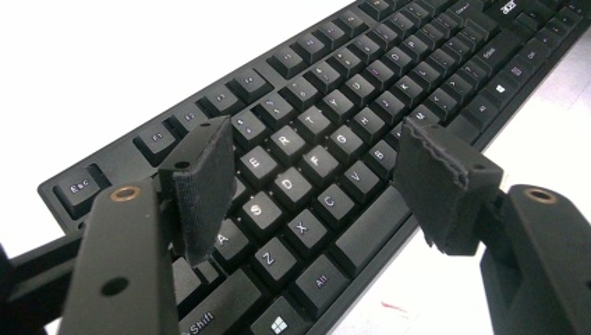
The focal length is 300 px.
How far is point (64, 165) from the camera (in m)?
0.15
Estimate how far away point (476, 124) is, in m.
0.17
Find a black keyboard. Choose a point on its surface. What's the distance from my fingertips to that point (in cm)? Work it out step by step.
Where the fingertips would meet: pixel (309, 154), depth ≈ 10.8 cm
Black keyboard: pixel (442, 62), depth ≈ 19.0 cm
Forward = object depth - fingertip depth = 19.0 - 10.8 = 8.2 cm
Right of the fingertips ≈ 8.8 cm
Down from the fingertips ≈ -6.2 cm
Straight-line distance = √(forward² + right² + down²) = √(8.2² + 8.8² + (-6.2)²) = 13.5 cm
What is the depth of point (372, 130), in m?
0.16
